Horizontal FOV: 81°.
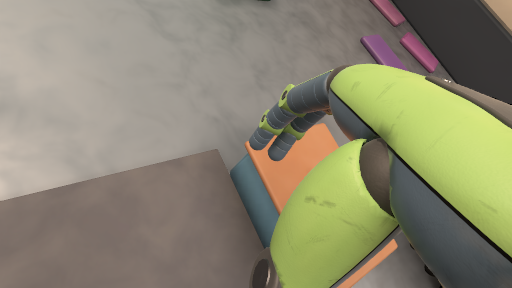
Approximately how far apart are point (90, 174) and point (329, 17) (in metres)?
0.633

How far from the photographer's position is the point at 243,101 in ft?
1.425

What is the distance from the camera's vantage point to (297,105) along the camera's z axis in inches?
6.50

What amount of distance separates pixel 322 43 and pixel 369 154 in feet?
1.983

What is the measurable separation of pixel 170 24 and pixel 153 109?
6.26 inches

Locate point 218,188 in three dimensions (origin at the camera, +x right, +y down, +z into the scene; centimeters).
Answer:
(-4.3, 5.1, 34.1)

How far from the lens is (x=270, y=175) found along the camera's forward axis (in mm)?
303

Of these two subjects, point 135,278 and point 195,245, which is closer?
point 135,278

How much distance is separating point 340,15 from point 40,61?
659 millimetres

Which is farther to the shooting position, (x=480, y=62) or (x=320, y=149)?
(x=480, y=62)

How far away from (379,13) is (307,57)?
470 mm

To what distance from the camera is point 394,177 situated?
7.0 centimetres

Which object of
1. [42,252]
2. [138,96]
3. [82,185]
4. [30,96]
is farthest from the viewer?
[138,96]

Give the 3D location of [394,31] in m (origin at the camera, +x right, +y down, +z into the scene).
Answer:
(0.406, -0.330, 0.878)

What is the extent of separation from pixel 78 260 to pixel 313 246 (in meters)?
0.238

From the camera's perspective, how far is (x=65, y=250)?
0.245 meters

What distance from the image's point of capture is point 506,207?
49mm

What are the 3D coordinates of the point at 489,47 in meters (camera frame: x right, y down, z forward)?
(0.645, -0.267, 0.827)

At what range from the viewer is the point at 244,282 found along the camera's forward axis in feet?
0.992

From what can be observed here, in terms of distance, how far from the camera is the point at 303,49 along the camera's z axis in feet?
1.917

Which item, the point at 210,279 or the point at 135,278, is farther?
the point at 210,279

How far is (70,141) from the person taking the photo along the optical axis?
29.2 cm

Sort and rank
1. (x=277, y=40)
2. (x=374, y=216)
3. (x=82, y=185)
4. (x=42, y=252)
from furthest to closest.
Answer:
(x=277, y=40) → (x=82, y=185) → (x=42, y=252) → (x=374, y=216)
